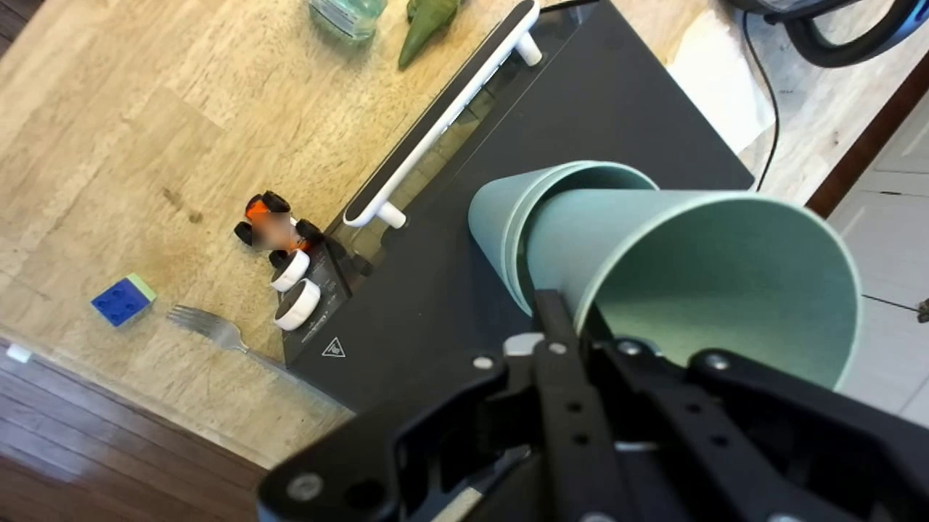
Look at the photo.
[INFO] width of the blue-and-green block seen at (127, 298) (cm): 3.2
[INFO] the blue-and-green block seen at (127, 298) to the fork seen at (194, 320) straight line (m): 0.067
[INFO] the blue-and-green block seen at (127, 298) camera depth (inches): 19.3
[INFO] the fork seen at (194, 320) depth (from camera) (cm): 54.1
